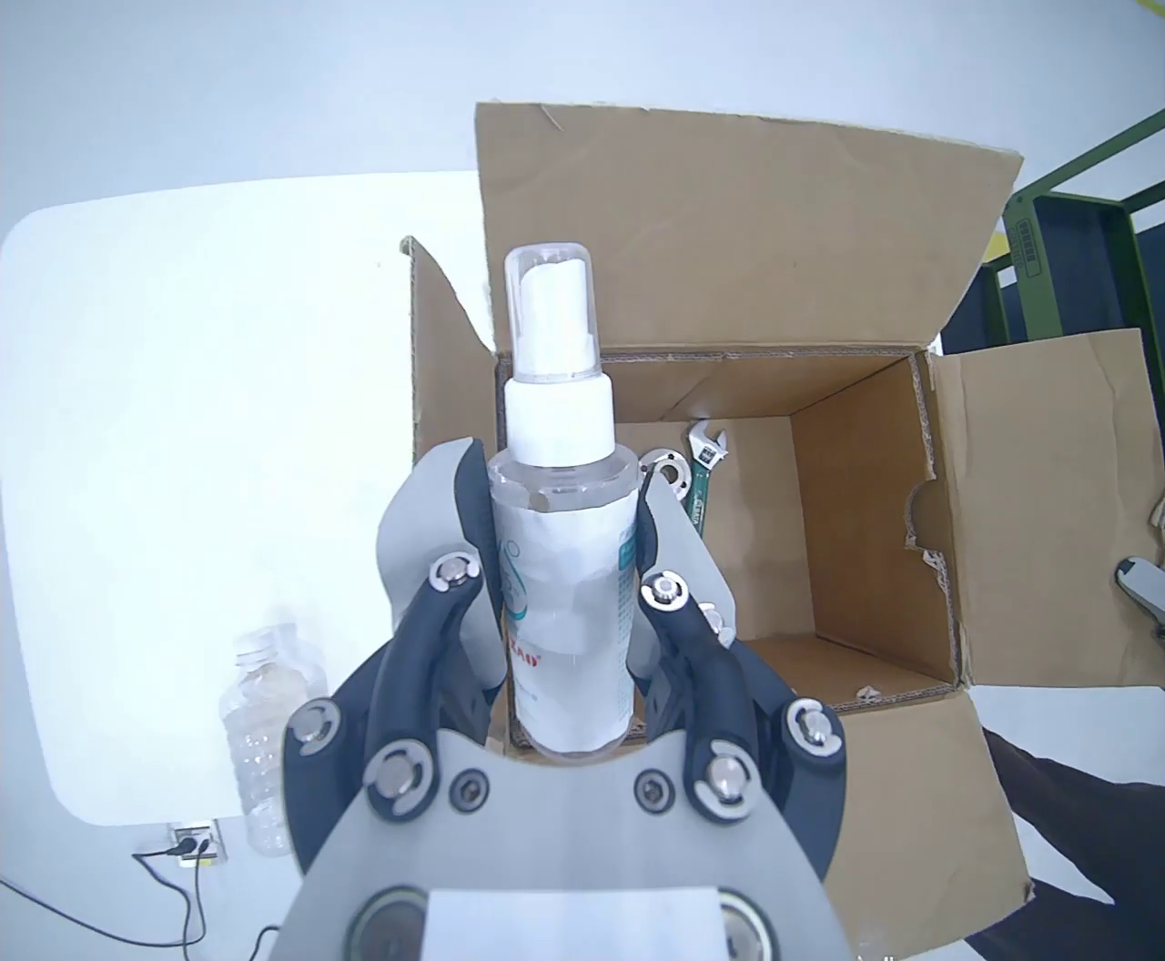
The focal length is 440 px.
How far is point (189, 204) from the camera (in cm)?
37.9
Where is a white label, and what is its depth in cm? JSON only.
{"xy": [568, 565], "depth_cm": 10.5}
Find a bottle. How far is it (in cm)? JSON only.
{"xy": [564, 489], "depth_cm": 9.7}
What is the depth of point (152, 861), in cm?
37.9
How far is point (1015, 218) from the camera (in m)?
0.75
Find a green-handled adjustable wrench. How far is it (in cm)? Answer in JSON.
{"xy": [710, 451], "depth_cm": 35.8}
